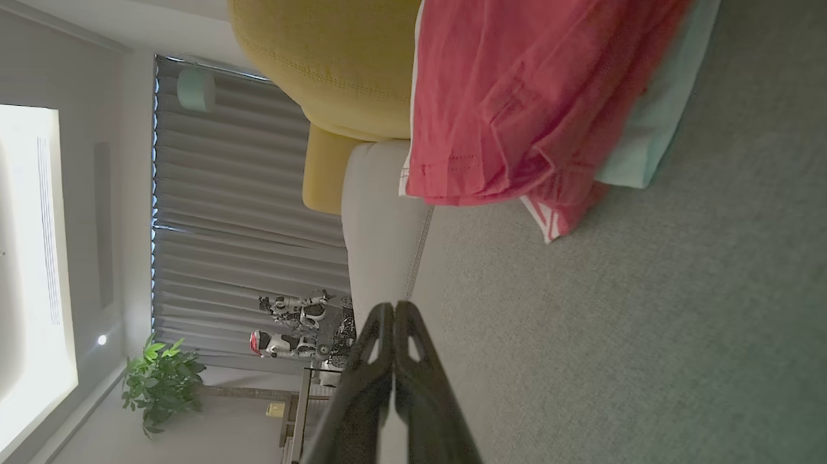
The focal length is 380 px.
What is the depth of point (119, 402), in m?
3.419
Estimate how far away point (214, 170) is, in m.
3.577
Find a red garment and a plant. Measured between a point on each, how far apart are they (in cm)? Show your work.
Red garment: at (541, 49), depth ≈ 12.6 cm
Plant: at (163, 381), depth ≈ 327.7 cm
Gap in the image plane ≈ 224.0 cm
Depth gap = 327.7 − 12.6 = 315.1 cm
Total distance = √(gap in the image plane² + depth gap²) = √(224.0² + 315.1²) = 386.6 cm
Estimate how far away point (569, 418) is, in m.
0.170
